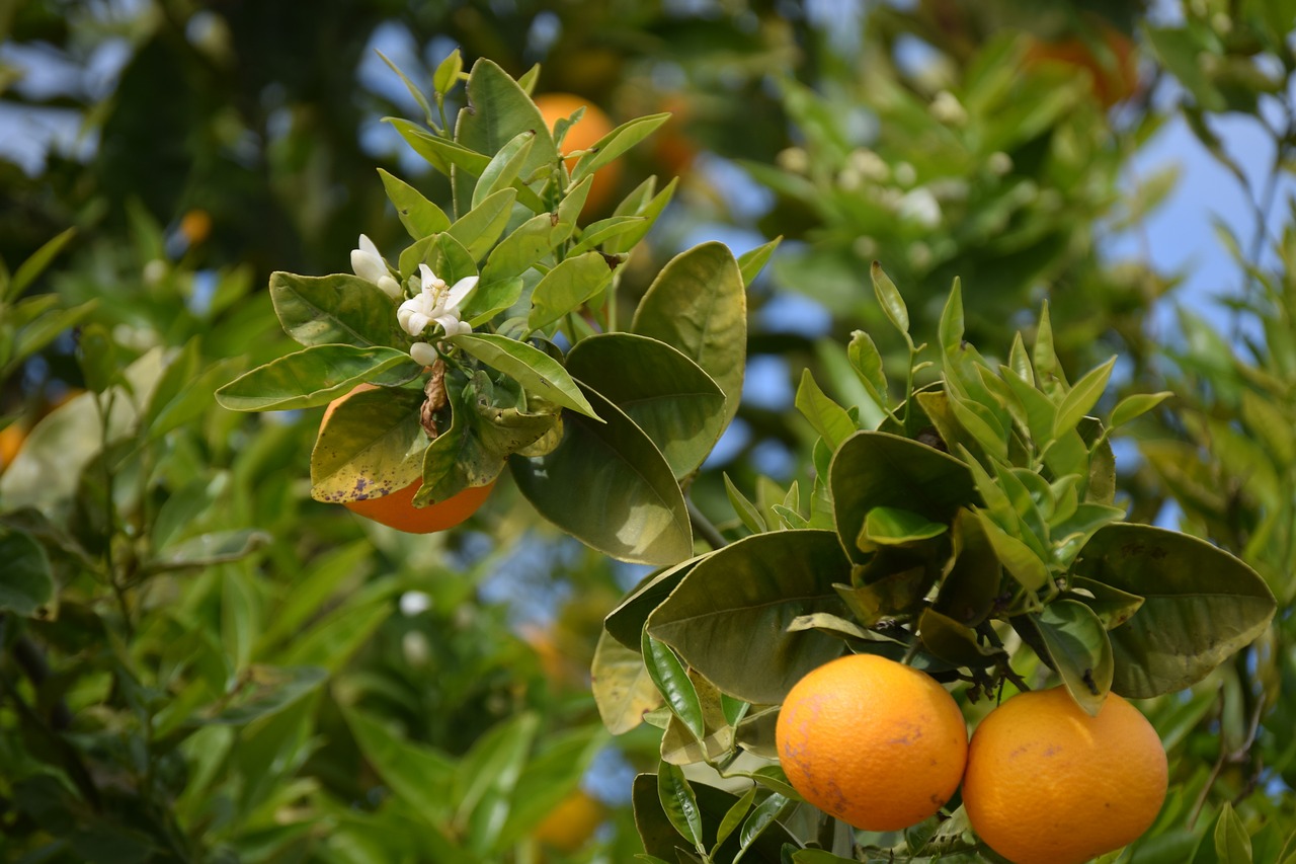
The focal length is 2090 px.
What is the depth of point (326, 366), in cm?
75.9
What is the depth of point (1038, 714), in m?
0.74
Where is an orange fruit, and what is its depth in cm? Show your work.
Position in the image: (1061, 779)
Edge pixels: (963, 789), (1165, 766)
Apparent size = √((1165 - 963)² + (789 - 766)²) = 203 px
Actual size ≈ 7.1 cm
Depth = focal length × actual size / apparent size = 2090 × 7.1 / 203 = 73.1 cm
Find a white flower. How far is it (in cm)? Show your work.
Position in the image: (435, 305)
Edge pixels: (401, 323), (476, 285)
Apparent size = √((476 - 401)² + (323 - 285)²) = 84 px
Actual size ≈ 3.1 cm
Depth = focal length × actual size / apparent size = 2090 × 3.1 / 84 = 77.1 cm
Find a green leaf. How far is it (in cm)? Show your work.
Position in the image: (757, 609)
Edge pixels: (684, 660), (842, 554)
Apparent size = √((842 - 684)² + (660 - 554)²) = 190 px
Actual size ≈ 7.0 cm
Depth = focal length × actual size / apparent size = 2090 × 7.0 / 190 = 77.0 cm
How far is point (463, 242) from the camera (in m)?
0.78
